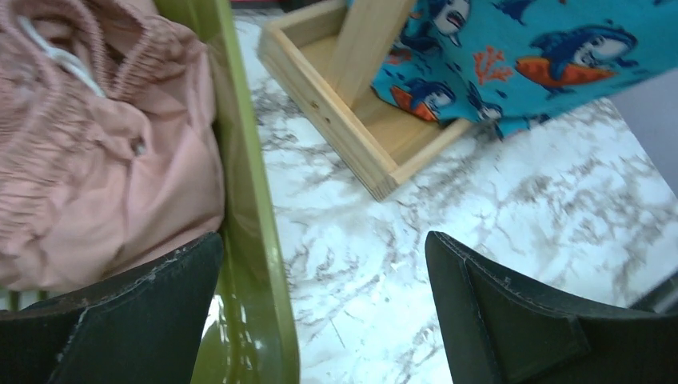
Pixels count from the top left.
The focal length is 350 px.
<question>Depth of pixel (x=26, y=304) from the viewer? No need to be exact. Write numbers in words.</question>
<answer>twenty-four centimetres</answer>
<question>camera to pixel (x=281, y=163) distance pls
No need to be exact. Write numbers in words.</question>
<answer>thirty-nine centimetres</answer>
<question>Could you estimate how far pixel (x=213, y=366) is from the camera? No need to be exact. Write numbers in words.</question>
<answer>twenty-eight centimetres</answer>
